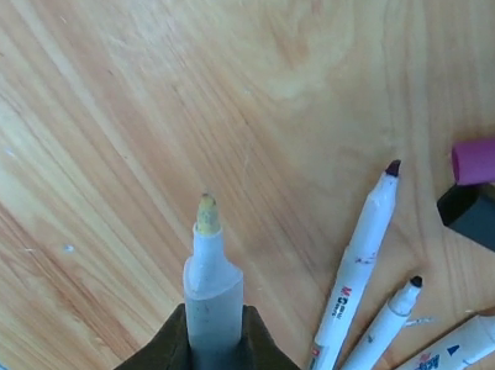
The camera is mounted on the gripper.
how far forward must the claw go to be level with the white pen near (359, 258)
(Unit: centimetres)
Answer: 1.1 cm
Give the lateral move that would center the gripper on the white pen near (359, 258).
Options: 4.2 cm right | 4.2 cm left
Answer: 4.2 cm right
